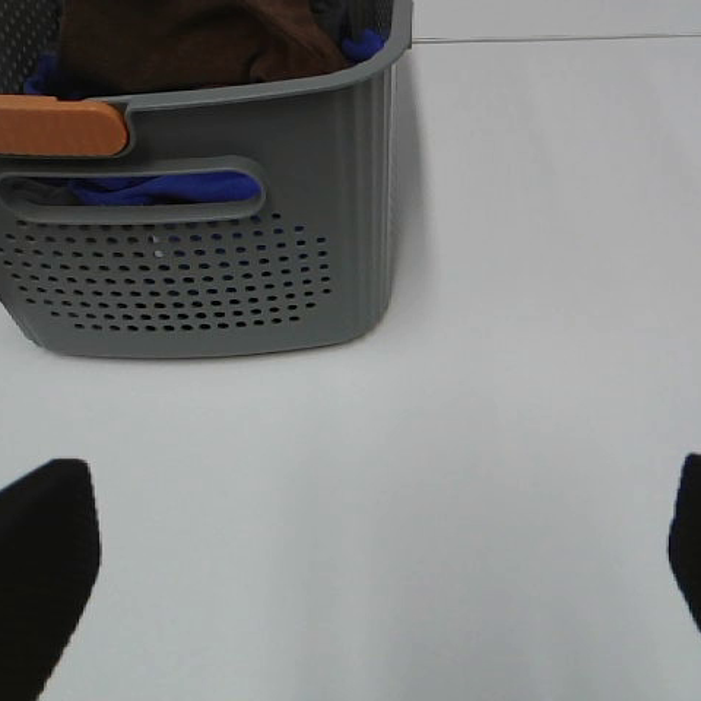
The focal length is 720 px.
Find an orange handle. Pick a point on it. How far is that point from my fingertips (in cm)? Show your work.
Where the fingertips would meet: at (385, 508), depth ≈ 12.1 cm
Orange handle: at (18, 123), depth ≈ 30.0 cm
Ahead = object depth - fingertip depth = 30.0 - 12.1 = 17.9 cm
Right of the fingertips ≈ -15.1 cm
Down from the fingertips ≈ -11.2 cm
Total distance = √(ahead² + right² + down²) = √(17.9² + (-15.1)² + (-11.2)²) = 26.0 cm
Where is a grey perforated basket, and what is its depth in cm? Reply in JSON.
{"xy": [200, 278], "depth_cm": 39.1}
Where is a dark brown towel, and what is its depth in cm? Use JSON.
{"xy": [200, 43], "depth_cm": 48.3}
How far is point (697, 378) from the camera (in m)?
0.433
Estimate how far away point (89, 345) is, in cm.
44.1
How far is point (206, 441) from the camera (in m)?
0.416
